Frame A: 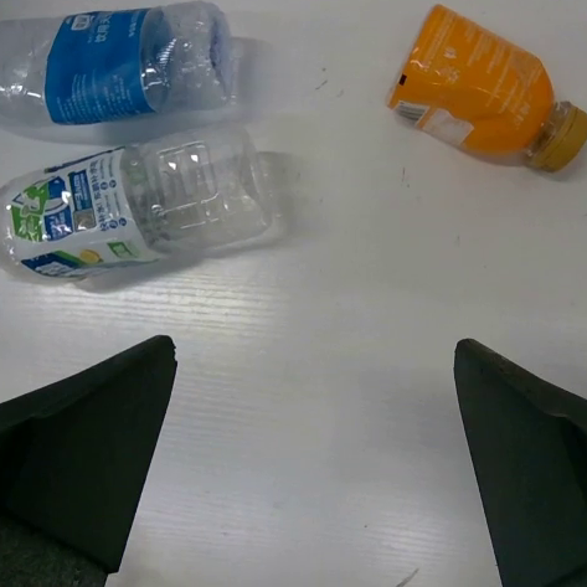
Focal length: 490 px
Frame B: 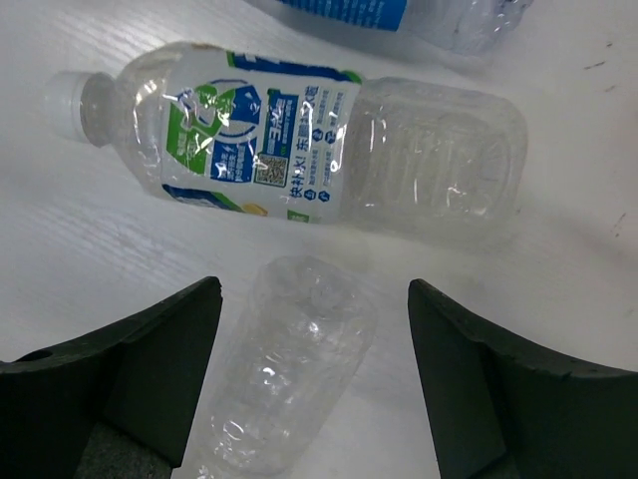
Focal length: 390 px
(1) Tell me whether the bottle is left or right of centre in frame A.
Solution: Right
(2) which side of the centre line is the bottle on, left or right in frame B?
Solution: Left
